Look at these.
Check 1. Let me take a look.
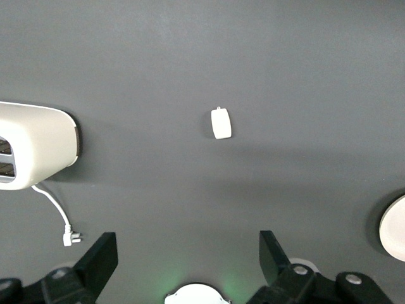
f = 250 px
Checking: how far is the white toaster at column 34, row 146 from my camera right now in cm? 42 cm
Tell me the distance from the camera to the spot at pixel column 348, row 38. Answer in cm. 47 cm
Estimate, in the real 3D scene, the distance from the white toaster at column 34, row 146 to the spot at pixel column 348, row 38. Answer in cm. 62 cm
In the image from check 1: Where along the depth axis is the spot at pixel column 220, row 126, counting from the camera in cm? 51 cm
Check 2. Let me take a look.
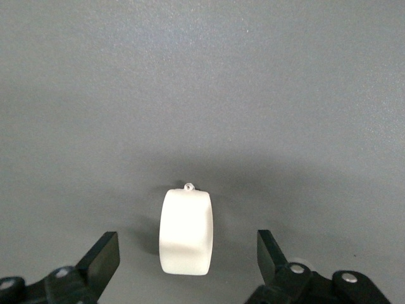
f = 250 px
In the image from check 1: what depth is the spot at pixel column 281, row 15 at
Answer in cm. 47 cm
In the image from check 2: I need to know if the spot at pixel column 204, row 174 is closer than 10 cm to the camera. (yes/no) no
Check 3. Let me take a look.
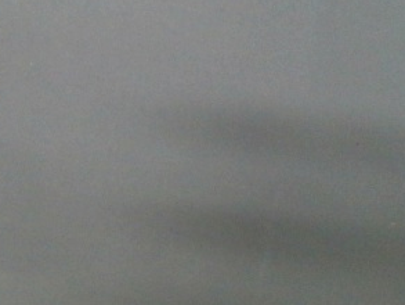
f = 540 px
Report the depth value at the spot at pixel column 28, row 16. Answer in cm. 47 cm
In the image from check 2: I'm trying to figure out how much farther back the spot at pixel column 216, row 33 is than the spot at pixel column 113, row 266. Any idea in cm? 3 cm
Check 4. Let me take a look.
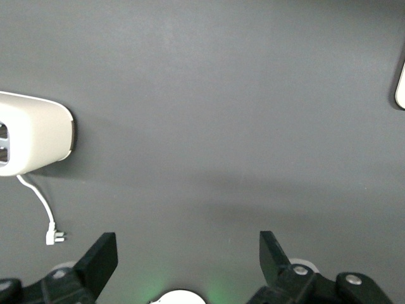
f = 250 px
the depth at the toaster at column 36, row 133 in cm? 43 cm
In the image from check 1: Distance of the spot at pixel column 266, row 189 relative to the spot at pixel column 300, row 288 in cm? 50 cm
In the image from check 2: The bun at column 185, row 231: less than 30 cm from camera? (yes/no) yes
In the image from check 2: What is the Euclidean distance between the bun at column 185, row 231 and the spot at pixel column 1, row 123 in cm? 17 cm
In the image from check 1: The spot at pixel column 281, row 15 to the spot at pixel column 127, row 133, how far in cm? 40 cm
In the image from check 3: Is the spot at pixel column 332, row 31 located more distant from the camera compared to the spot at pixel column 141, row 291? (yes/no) no
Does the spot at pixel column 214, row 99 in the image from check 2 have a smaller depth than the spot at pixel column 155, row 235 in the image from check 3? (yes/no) yes
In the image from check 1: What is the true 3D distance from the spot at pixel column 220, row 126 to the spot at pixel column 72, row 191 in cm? 41 cm
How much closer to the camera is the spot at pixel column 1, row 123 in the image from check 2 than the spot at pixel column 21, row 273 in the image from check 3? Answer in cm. 36 cm
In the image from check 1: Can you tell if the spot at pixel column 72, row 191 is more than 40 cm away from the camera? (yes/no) yes
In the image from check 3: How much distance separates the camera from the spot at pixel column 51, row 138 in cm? 50 cm
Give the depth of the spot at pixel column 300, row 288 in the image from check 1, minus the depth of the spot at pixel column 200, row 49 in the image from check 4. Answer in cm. -43 cm
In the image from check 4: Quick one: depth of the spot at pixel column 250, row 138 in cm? 57 cm
